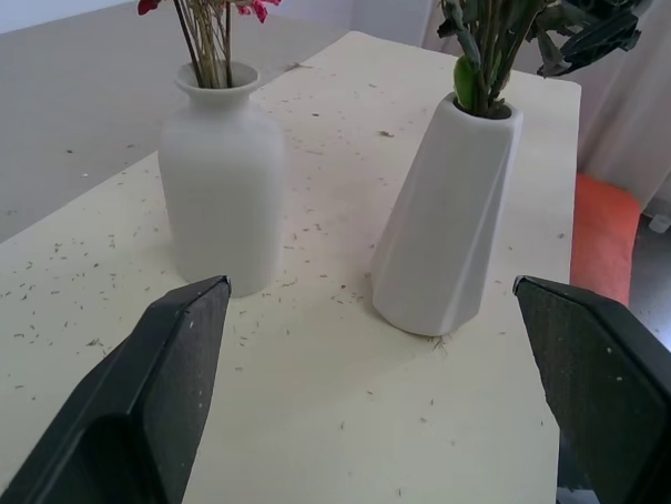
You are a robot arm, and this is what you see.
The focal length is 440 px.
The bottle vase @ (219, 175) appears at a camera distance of 23.5 centimetres.
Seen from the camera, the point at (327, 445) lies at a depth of 22.8 centimetres.
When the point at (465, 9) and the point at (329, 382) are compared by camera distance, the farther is the point at (329, 382).
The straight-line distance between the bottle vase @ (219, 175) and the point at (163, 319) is 17.3 centimetres.
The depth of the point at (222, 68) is 23.8 centimetres.
